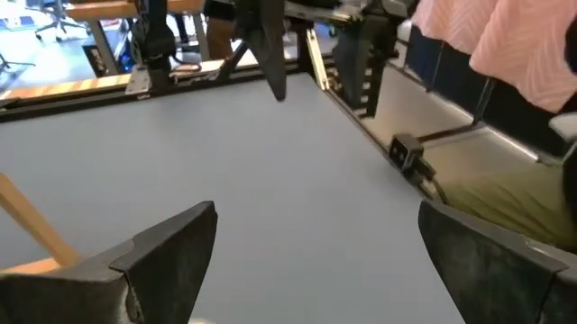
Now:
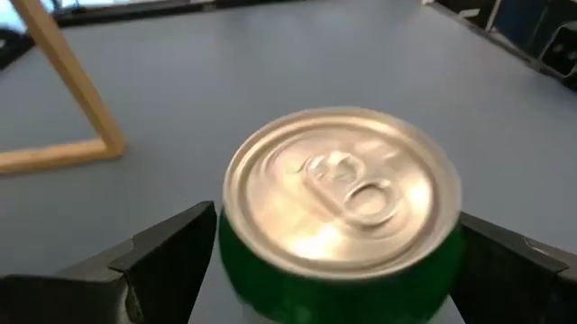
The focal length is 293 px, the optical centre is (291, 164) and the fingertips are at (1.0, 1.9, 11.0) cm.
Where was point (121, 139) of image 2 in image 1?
[71, 254]
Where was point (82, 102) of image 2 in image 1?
[31, 231]
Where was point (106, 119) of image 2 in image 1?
[55, 240]
